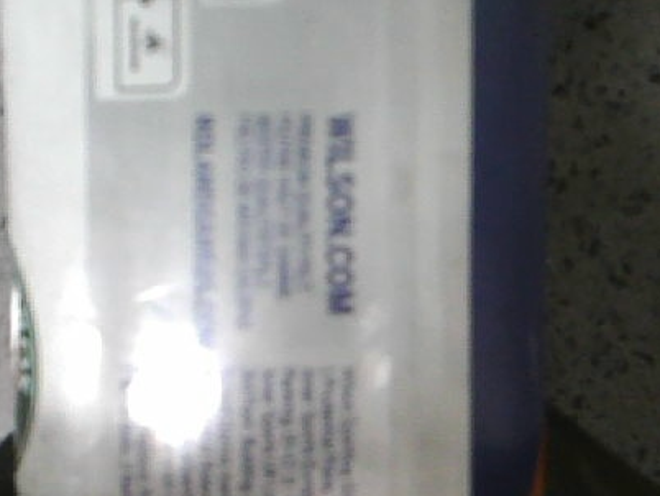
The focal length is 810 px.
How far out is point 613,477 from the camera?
91 mm

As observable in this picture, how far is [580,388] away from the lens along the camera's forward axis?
148 millimetres

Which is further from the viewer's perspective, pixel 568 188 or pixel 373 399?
pixel 568 188

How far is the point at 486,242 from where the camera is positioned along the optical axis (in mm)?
89

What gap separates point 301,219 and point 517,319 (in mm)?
27

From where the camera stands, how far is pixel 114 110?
3.32 inches

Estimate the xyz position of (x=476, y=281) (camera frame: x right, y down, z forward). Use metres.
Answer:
(0.016, 0.004, 0.089)

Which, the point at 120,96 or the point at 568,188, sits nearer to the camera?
the point at 120,96

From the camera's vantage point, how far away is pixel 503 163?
89mm

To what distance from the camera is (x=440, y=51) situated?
8.6cm

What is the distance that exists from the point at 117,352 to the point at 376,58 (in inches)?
1.64

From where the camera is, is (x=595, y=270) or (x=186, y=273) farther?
(x=595, y=270)

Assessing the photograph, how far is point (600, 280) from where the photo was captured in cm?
14.6

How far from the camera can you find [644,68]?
14.3 cm

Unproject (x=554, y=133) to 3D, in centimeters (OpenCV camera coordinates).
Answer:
(3.9, -2.0, 14.6)

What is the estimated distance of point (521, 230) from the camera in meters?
0.091

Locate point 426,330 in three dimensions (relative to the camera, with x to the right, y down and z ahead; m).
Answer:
(0.010, 0.009, 0.088)

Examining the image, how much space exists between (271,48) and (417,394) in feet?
0.132

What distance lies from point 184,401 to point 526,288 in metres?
0.040
